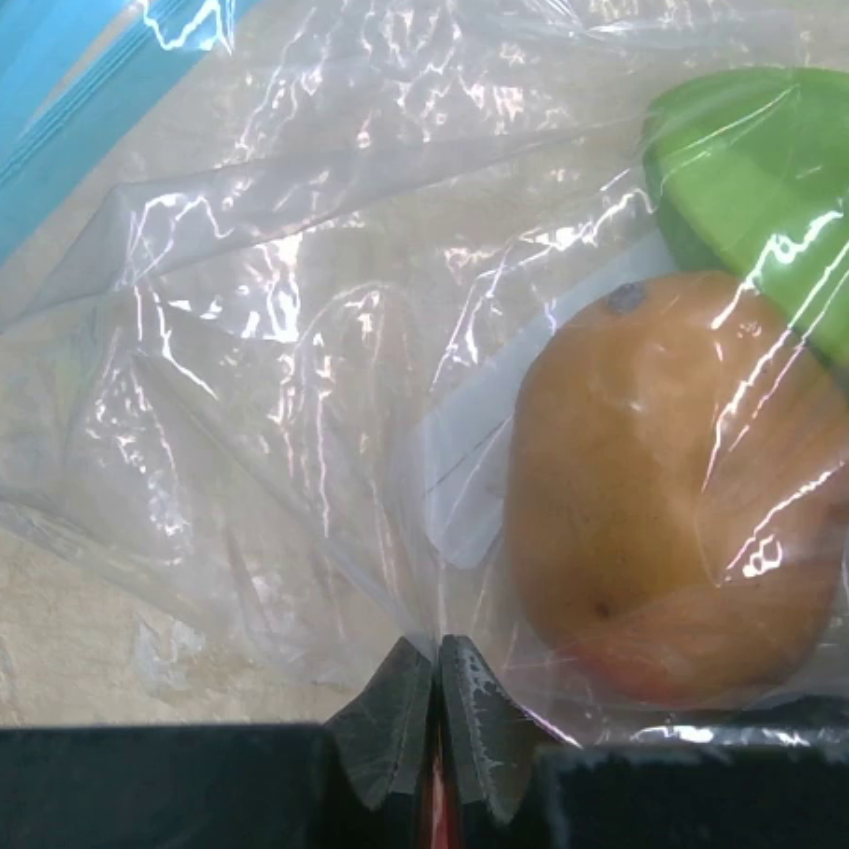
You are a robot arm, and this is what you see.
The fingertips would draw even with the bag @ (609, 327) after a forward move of 0.037 m.
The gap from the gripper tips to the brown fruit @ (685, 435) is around 0.057 m.
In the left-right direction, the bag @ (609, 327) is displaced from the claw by 0.031 m to the right.
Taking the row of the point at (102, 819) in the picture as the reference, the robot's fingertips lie above it.
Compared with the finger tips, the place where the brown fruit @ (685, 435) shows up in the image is higher.
